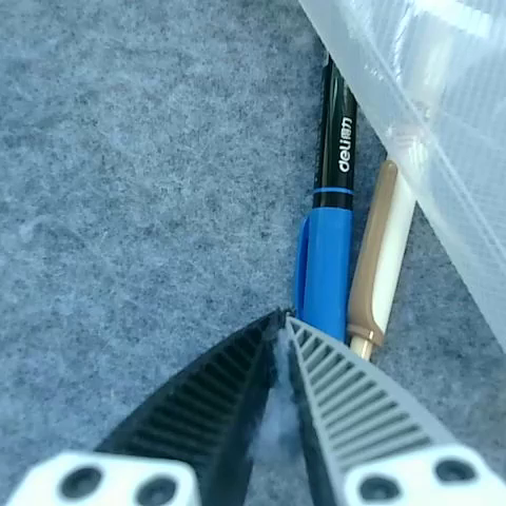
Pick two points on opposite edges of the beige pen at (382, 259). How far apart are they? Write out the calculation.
Real span ≈ 1.2 cm
Edges: (359, 254), (400, 264)
Span in pixels = √((400 − 359)² + (264 − 254)²) = 42 px
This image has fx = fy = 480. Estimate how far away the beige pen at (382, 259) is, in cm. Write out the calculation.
Distance from the camera = focal length × real span ÷ span in pixels = 480 × 1.2 ÷ 42 = 13.7 cm
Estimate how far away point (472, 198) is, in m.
0.13
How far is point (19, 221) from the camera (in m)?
0.15
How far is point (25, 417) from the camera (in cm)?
14.2
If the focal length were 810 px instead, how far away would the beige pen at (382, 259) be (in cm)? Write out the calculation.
Distance from the camera = focal length × real span ÷ span in pixels = 810 × 1.2 ÷ 42 = 23.1 cm
